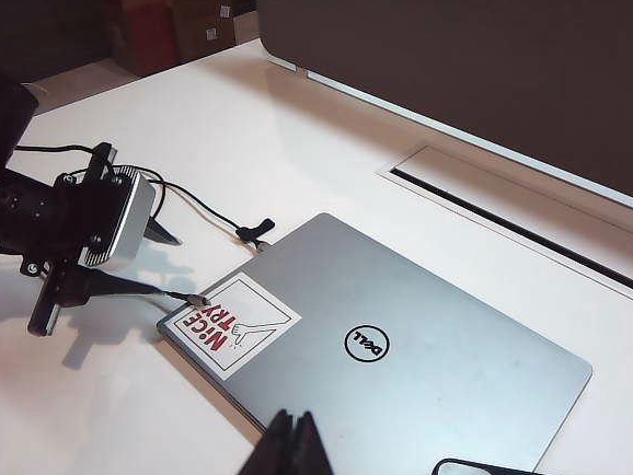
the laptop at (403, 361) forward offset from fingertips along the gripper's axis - 25.3 cm
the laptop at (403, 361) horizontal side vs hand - Right
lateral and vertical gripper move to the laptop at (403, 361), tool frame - Right: 5.6 cm and down: 23.6 cm
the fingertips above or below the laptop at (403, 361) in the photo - Below
